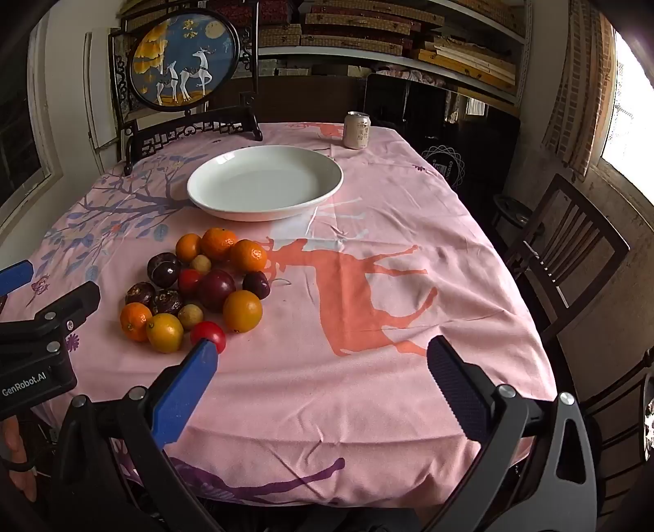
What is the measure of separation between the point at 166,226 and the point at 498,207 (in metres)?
1.399

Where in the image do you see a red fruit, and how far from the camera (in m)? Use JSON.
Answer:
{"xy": [209, 332], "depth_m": 0.190}

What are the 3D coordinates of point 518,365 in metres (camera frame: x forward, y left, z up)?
(0.190, -0.205, -0.103)

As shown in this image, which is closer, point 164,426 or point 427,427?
point 164,426

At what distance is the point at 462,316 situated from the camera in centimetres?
23.9

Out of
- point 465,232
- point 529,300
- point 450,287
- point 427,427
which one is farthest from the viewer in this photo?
point 529,300

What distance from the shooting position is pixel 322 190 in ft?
1.290

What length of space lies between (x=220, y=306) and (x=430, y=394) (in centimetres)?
20.5

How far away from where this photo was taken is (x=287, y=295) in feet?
0.839

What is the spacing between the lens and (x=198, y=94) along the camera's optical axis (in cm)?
48.9

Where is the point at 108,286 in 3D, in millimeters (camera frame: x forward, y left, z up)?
(236, 279, -25)

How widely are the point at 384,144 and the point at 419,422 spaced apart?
2.116 ft

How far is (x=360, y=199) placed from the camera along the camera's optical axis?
15.50 inches

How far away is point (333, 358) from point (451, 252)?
0.221 metres

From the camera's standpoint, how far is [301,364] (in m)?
0.202

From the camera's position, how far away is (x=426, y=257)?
0.305 meters

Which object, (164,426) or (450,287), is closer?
(164,426)

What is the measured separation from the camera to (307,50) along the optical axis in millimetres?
933

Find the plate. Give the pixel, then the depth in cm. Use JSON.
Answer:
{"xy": [266, 184], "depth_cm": 40.4}
